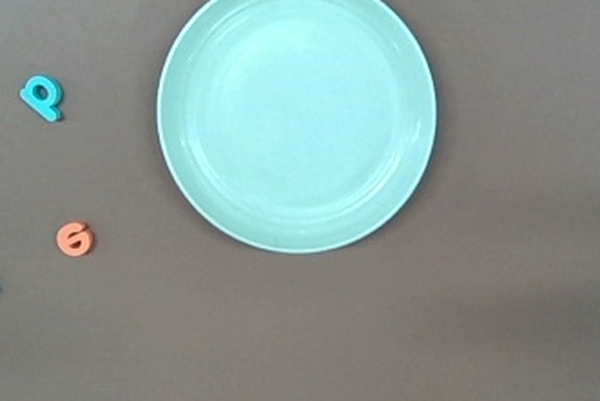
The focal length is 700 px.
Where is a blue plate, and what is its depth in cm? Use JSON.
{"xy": [296, 93], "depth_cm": 51.5}
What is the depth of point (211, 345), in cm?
56.6
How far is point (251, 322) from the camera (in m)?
0.561
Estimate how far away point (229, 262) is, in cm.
54.9
